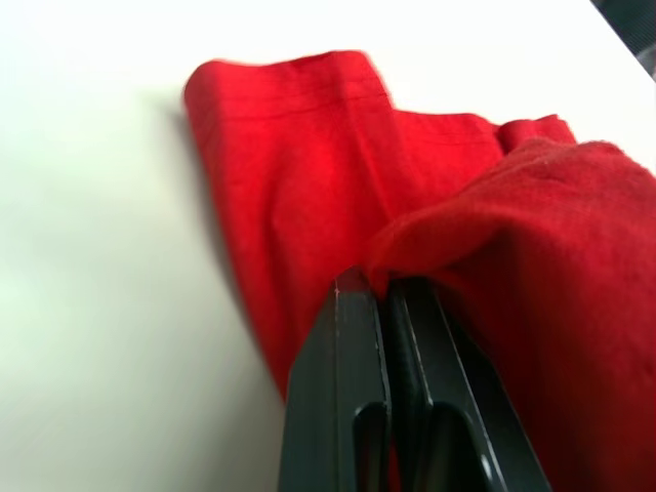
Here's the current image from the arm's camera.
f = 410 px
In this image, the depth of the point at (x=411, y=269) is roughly 0.072 meters.
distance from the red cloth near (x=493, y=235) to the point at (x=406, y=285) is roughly 0.017 meters
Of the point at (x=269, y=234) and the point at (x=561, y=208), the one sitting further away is the point at (x=269, y=234).
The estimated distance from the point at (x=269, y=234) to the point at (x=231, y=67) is 0.057 meters.
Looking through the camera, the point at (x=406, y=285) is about 0.071 meters away.
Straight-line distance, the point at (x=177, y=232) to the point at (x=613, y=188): 0.098 meters.
